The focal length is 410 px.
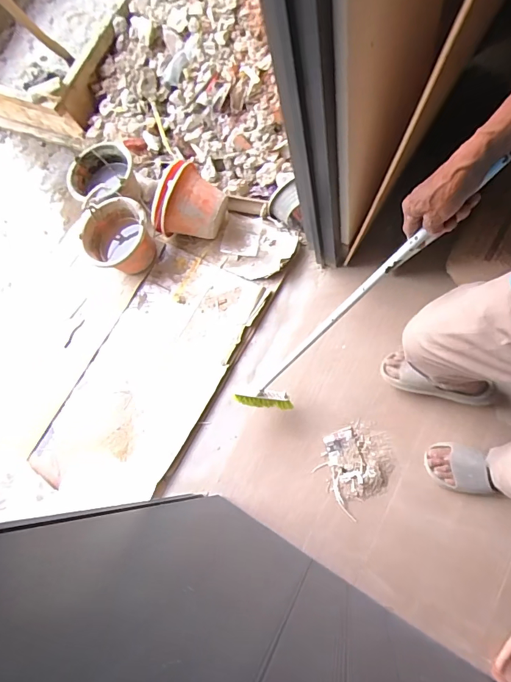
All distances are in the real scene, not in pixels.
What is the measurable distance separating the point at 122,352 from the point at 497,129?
1.21 m

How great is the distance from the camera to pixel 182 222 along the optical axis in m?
1.34

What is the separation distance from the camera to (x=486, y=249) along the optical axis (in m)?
1.12

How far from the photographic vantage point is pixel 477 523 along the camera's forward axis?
1.02 meters

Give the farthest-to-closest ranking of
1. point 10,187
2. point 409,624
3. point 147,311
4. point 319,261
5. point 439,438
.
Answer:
point 10,187, point 147,311, point 319,261, point 439,438, point 409,624

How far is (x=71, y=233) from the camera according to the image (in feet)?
5.34

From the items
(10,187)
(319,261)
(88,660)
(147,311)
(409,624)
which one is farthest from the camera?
(10,187)

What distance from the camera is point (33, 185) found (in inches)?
76.02

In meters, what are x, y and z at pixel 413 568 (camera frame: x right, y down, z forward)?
(0.396, 0.568, 1.027)

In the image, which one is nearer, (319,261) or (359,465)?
(359,465)

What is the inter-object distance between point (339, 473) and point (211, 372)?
0.48 m

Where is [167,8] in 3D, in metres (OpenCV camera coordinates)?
(-0.313, -1.187, 1.466)

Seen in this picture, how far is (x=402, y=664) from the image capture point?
2.410 ft

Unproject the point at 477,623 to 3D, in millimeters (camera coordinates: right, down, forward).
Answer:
(514, 655, 951)

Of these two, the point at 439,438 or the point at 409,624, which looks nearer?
the point at 409,624

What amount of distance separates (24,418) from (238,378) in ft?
2.50

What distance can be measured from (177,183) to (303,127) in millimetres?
547

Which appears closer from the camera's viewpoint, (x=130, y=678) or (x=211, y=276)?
(x=130, y=678)

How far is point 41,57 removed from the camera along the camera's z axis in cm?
220.2

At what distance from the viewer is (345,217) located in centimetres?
114.3

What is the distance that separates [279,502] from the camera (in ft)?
3.69

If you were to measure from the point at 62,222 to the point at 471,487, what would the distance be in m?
1.83

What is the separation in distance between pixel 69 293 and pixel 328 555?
1.24 meters
